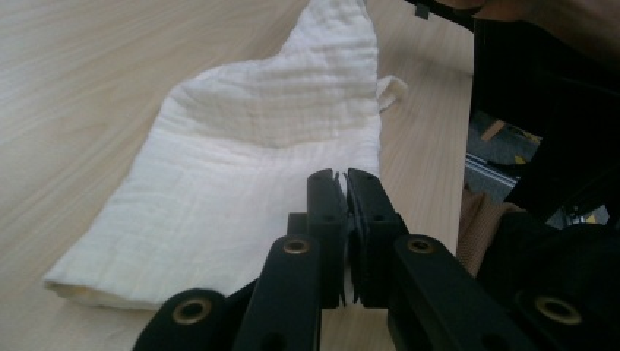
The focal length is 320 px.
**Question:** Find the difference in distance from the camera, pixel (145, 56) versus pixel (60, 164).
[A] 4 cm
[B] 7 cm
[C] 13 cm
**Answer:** [B] 7 cm

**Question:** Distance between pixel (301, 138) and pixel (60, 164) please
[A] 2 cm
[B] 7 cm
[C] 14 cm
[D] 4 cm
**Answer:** [C] 14 cm

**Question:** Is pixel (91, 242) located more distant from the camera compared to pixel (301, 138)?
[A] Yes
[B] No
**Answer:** [B] No

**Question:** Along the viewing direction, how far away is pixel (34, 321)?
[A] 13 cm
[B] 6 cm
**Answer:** [A] 13 cm

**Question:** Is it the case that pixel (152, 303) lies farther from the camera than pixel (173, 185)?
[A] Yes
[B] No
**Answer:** [B] No

